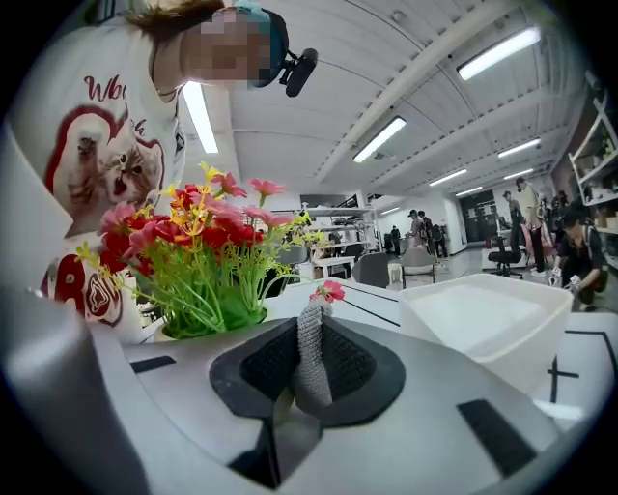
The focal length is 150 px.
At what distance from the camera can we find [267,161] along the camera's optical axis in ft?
9.303

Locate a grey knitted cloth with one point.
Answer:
[310, 358]

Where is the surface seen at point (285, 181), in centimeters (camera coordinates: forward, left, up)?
(381.8, 73.0, 179.7)

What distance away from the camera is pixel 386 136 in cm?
183.3

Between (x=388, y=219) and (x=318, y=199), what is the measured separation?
8.493 ft

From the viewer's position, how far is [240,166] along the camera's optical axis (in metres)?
2.787

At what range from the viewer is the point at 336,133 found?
2235 millimetres

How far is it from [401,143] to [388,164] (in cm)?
89.0

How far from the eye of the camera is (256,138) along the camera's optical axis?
209.5 centimetres

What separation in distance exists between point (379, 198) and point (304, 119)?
3.670 meters

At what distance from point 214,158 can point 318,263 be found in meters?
2.806

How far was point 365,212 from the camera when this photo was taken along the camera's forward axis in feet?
12.524

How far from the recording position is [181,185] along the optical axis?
268.7cm

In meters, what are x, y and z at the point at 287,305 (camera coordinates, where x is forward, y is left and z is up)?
(0.377, 0.066, -0.160)

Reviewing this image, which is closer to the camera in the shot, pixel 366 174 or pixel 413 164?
pixel 413 164

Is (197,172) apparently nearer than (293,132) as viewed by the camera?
No

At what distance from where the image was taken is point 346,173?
370.8cm

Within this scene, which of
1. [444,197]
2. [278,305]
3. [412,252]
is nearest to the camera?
[278,305]

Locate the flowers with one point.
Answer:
(192, 252)
